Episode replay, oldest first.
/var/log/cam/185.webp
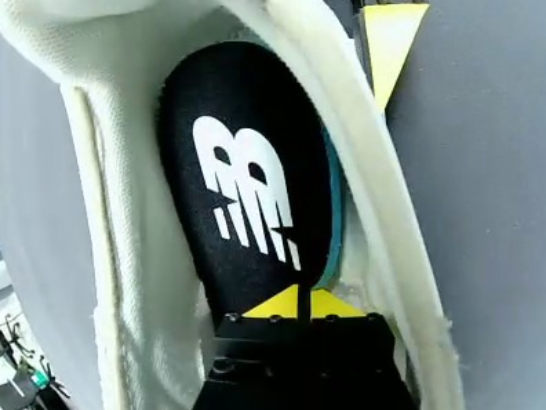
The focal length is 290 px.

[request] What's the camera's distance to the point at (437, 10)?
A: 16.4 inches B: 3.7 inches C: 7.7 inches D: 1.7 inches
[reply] B
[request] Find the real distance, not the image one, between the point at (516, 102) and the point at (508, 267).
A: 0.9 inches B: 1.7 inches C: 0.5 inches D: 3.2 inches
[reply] D
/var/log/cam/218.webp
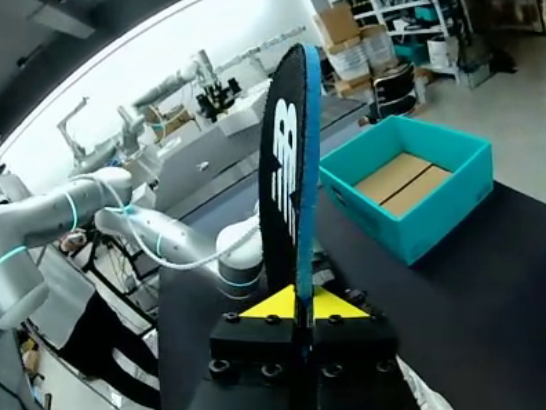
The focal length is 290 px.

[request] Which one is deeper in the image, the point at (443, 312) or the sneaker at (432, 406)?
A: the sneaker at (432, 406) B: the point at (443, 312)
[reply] B
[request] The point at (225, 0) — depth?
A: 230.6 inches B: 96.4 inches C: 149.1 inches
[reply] C
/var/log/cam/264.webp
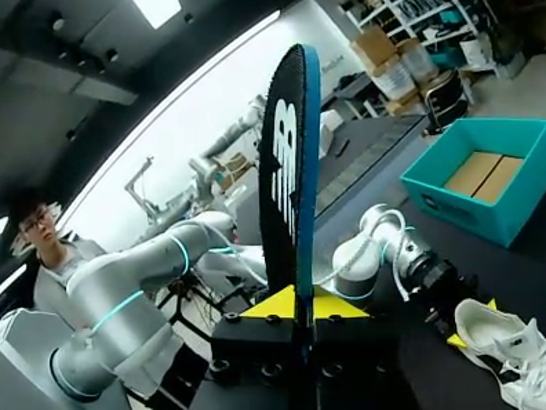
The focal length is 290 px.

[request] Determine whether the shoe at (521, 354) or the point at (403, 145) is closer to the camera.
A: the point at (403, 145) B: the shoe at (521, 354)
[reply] B
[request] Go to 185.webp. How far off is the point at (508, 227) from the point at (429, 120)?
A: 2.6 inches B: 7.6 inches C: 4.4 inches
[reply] A
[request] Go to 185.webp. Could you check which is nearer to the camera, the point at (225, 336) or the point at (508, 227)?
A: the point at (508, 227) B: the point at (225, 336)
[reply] B
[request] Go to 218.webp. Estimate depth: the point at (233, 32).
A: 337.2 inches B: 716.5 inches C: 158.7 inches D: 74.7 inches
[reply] C
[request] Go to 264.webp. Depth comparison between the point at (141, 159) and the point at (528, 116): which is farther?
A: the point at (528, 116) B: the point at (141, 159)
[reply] B
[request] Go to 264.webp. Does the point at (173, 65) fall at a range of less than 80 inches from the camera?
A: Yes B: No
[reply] B
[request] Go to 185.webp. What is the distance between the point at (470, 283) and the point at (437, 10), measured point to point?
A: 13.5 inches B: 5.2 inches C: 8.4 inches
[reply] B
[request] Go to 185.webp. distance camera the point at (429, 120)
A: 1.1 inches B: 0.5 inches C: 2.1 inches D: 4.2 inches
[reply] D
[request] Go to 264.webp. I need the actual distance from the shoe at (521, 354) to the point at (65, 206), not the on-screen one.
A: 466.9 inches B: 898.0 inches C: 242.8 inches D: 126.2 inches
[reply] C
